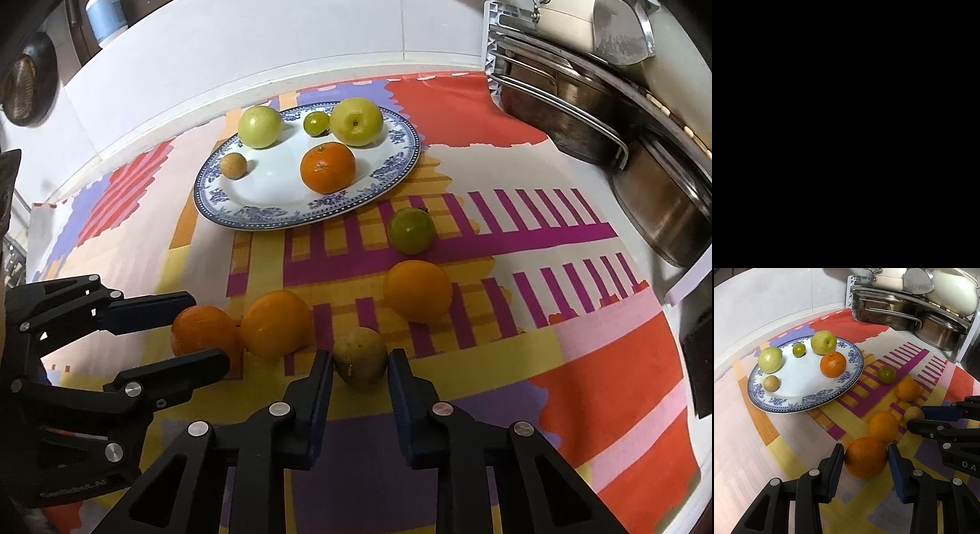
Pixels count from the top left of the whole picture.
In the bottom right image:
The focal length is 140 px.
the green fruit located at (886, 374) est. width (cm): 3.0
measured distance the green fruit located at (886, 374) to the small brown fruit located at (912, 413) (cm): 7.5
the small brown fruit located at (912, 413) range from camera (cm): 15.8
